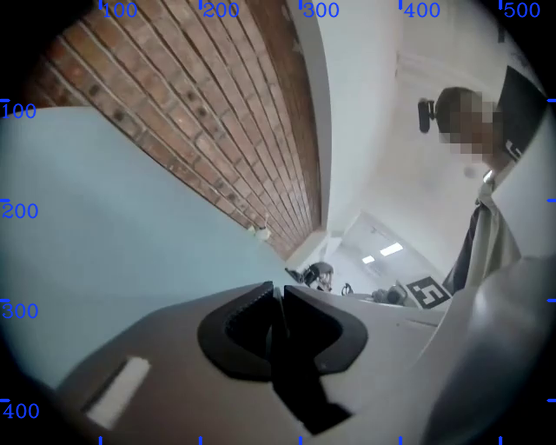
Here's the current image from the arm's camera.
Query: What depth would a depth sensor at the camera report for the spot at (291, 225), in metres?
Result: It's 1.260 meters away.
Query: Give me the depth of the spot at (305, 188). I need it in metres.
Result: The spot at (305, 188) sits about 1.009 meters away.
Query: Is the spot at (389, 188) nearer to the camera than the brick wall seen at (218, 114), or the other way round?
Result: That would be the brick wall seen at (218, 114).
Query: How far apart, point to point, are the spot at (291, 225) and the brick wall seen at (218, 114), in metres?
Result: Somewhere around 1.055 meters.
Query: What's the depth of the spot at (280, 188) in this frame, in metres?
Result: Approximately 0.806 meters.
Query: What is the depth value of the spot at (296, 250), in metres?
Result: The spot at (296, 250) sits about 1.914 meters away.
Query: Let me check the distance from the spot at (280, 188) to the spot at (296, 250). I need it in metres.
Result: Around 1.309 meters.
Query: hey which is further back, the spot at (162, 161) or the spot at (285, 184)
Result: The spot at (285, 184) is the farther one.
